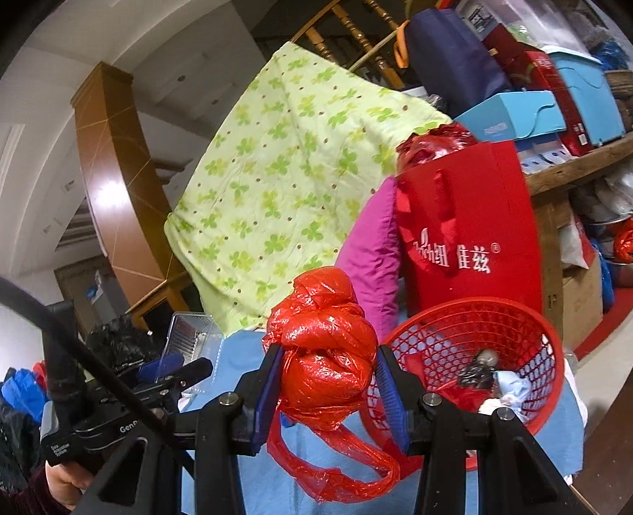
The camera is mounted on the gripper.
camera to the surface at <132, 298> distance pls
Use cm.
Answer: 119.3
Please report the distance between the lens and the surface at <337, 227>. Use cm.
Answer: 108.9
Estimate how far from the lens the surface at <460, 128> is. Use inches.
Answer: 16.4
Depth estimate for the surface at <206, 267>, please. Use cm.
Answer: 122.2
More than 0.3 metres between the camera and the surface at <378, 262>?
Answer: Yep.
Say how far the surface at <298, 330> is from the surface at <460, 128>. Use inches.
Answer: 20.6
